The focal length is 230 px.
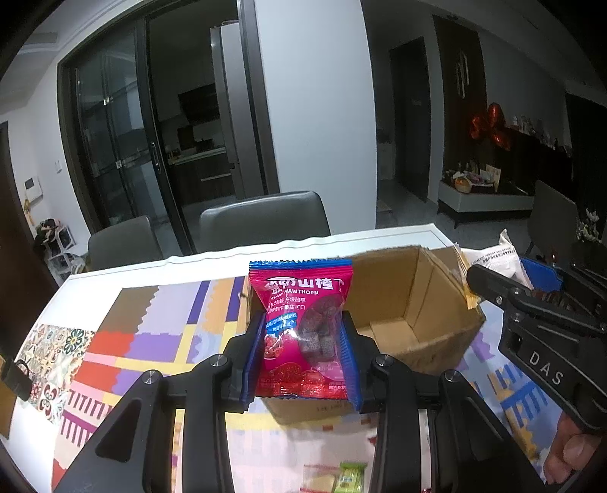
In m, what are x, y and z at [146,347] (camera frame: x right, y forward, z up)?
(-0.313, 0.375, -0.182)

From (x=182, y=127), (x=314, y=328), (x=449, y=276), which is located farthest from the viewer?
(x=182, y=127)

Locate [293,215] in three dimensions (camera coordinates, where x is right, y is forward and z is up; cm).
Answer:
(-2.1, 66.2, 12.2)

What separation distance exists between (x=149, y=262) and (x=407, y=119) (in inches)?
130.76

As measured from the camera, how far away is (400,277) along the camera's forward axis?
304mm

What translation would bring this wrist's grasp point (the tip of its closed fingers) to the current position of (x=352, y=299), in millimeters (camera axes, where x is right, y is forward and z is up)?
(75, 196, -25)

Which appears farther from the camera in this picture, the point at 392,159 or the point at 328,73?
the point at 392,159

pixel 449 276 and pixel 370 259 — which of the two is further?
pixel 370 259

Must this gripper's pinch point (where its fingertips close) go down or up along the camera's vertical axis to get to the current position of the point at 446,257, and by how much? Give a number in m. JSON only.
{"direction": "up", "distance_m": 0.036}

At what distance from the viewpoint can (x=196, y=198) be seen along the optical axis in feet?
10.42

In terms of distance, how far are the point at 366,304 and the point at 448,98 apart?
98.53 inches

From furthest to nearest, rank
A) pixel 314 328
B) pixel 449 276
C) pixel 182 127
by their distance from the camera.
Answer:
pixel 182 127, pixel 449 276, pixel 314 328

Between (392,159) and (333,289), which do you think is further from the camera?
(392,159)

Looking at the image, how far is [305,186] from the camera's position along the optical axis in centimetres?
133.2

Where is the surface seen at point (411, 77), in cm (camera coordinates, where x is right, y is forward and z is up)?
(139.9, 203.6, 226.6)

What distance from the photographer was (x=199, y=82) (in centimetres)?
236.5

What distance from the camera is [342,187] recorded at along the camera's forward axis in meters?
1.35

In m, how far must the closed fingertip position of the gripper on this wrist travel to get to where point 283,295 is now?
0.02

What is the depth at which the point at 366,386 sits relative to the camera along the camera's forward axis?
0.229ft

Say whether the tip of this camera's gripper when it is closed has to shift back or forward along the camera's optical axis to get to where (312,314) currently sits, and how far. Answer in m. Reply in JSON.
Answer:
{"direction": "back", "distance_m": 0.022}

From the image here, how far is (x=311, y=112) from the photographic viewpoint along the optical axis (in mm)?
1087

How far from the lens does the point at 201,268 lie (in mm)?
591

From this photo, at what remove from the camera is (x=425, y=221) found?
2.18 meters

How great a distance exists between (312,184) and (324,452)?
130.1 centimetres

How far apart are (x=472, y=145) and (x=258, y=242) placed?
102.55 inches

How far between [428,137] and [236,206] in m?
2.59

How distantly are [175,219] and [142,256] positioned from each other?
2.753 ft
